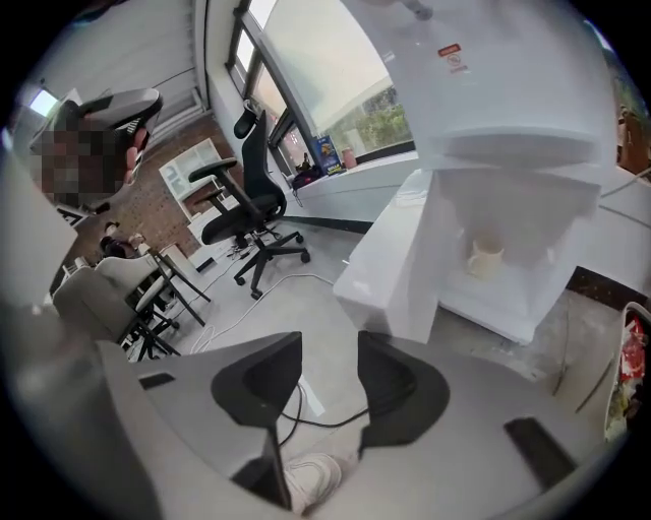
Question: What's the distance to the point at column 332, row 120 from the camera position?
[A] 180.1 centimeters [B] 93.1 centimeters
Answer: [B]

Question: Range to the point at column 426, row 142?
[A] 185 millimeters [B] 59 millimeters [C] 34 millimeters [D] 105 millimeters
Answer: [A]

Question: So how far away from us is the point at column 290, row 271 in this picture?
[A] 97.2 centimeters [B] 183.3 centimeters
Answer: [A]

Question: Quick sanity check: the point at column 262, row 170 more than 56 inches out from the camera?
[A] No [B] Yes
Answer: [A]

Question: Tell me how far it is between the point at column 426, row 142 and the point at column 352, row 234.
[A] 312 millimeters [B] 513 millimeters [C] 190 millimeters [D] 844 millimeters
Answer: [D]

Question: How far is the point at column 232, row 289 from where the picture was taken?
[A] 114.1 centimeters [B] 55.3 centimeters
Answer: [A]

